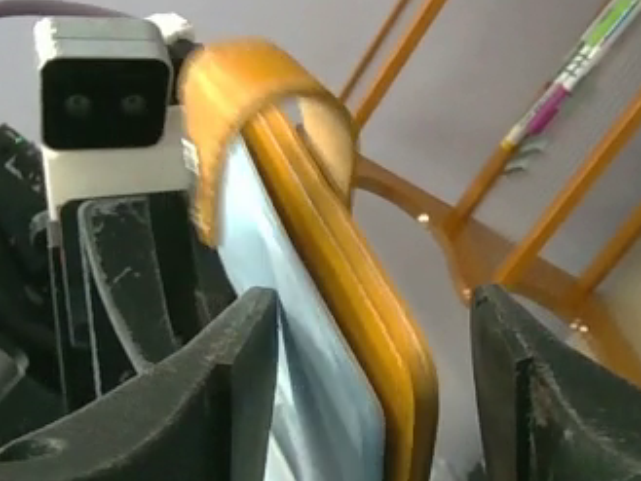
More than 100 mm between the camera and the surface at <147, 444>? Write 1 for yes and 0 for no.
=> 0
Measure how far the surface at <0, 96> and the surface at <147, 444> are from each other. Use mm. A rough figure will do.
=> 597 mm
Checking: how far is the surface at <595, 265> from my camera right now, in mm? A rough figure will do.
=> 653 mm
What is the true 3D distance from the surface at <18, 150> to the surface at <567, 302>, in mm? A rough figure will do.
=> 440 mm
